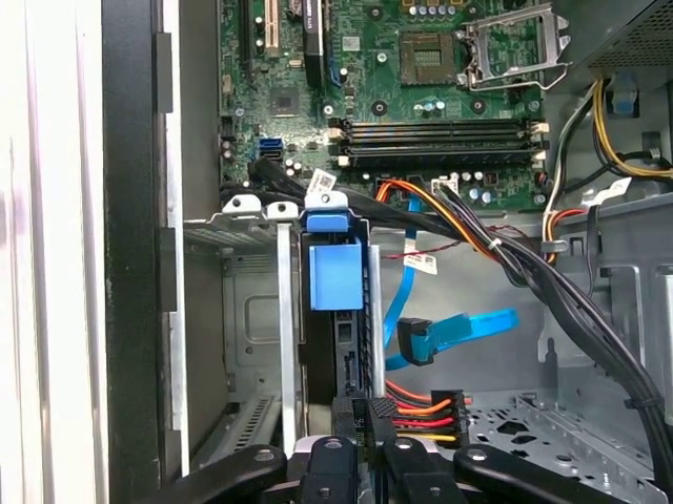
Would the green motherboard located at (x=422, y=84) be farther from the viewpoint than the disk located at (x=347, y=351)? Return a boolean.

True

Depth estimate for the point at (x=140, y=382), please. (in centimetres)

Maybe 15.0 cm.

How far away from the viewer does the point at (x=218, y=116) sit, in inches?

The depth is 11.9 in.

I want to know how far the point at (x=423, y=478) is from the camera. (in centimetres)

It's roughly 9.3 cm from the lens.

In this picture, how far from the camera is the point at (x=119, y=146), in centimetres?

15.3 cm, roughly.

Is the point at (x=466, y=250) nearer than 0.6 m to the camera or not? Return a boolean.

True

